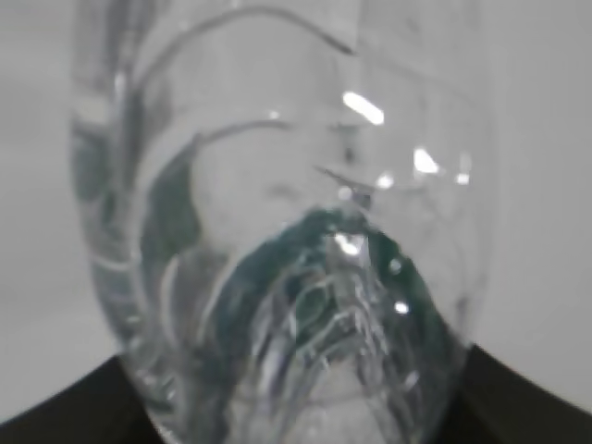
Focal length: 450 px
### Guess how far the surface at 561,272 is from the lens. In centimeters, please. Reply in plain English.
The surface at 561,272 is at a depth of 36 cm.

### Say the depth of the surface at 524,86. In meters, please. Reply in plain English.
The surface at 524,86 lies at roughly 0.37 m from the camera.

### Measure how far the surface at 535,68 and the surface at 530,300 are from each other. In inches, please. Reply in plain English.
The surface at 535,68 and the surface at 530,300 sit about 7 in from each other.

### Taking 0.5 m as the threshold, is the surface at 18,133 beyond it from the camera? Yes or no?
No

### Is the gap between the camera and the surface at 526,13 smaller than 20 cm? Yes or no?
No

